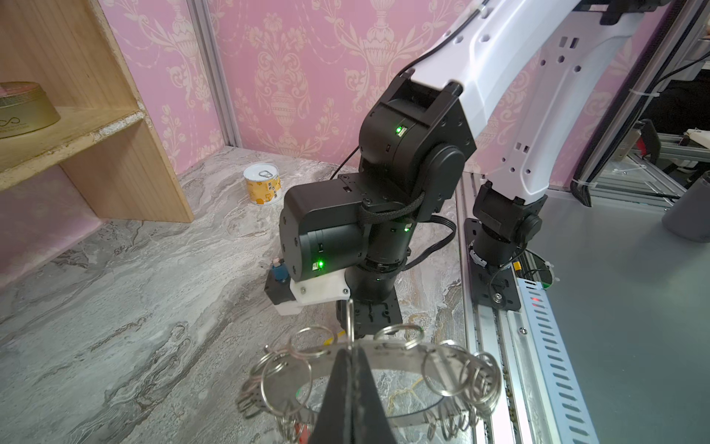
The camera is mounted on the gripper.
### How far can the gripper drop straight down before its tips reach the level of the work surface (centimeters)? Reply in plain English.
The tool tip's height over the work surface is 24.4 centimetres.

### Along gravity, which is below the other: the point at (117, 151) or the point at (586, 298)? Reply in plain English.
The one that's lower is the point at (586, 298).

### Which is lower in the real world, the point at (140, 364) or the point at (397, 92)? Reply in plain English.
The one that's lower is the point at (140, 364).

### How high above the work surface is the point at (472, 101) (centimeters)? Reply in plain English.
The point at (472, 101) is 29.4 centimetres above the work surface.

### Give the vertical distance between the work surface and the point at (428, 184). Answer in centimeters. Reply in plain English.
The point at (428, 184) is 24.8 centimetres above the work surface.

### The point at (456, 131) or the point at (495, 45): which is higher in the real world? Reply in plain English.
Of the point at (456, 131) and the point at (495, 45), the point at (495, 45) is higher.

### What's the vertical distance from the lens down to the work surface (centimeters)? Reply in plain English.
The camera is 34.3 centimetres above the work surface.

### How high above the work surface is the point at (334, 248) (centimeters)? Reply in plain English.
The point at (334, 248) is 20.8 centimetres above the work surface.

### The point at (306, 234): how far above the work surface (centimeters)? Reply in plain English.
Measured up from the work surface, the point at (306, 234) is at 22.4 centimetres.

